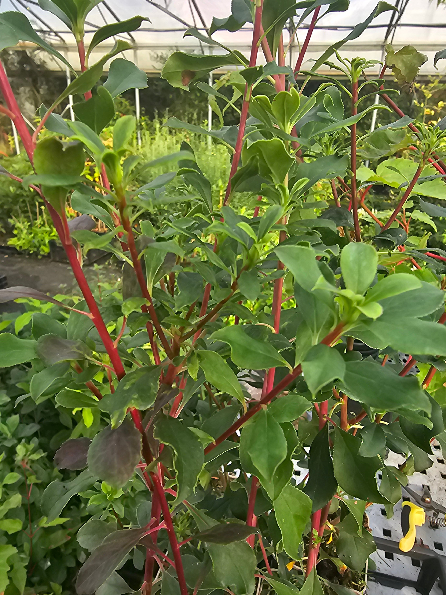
(1) Figure out whether the purple-tinged leaf at pixel (115, 453) or the green leaf at pixel (383, 388) is nearer the camera.
Solution: The green leaf
(2) I need the width of the purple-tinged leaf at pixel (115, 453). Round it.
Solution: 4 centimetres
(3) i need the depth for the red stem at pixel (354, 161)
Round it.
Solution: 56 centimetres
